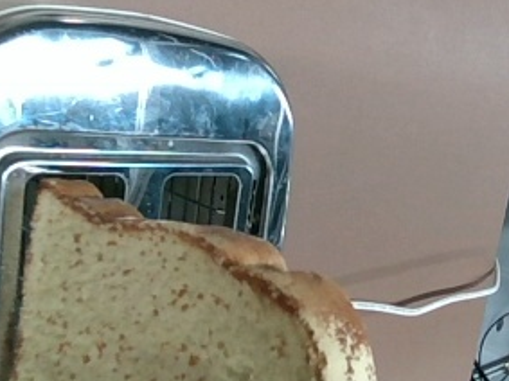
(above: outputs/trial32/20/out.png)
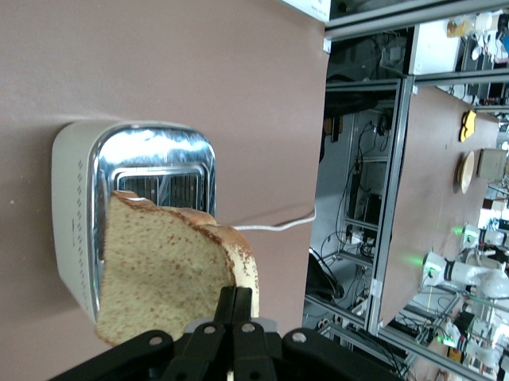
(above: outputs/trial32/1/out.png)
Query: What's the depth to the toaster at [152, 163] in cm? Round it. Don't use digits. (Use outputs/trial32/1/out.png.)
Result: thirty-three centimetres
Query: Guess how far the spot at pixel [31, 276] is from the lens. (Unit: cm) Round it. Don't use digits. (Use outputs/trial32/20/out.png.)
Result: twenty-four centimetres
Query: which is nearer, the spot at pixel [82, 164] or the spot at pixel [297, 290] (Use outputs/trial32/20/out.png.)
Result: the spot at pixel [297, 290]
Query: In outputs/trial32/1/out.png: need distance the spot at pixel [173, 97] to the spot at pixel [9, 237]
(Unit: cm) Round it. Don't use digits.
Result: thirty-one centimetres
